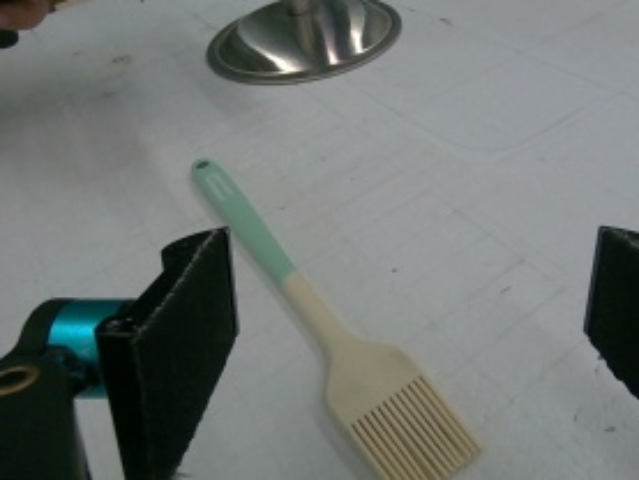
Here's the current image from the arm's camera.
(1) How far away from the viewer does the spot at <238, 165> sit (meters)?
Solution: Seen from the camera, the spot at <238, 165> lies at a depth of 0.28m.
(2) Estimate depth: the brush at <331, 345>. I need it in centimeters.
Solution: The estimated depth of the brush at <331, 345> from the camera is 19cm.
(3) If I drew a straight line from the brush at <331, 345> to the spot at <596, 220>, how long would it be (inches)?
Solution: In the real scene, the brush at <331, 345> and the spot at <596, 220> are separated by 5in, point to point.
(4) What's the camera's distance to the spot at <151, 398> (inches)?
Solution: Along the camera's viewing axis, the spot at <151, 398> is 3in out.
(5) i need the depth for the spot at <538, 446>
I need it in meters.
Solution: In this image, the depth of the spot at <538, 446> is roughly 0.15m.
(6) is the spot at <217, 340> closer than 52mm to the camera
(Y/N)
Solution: N
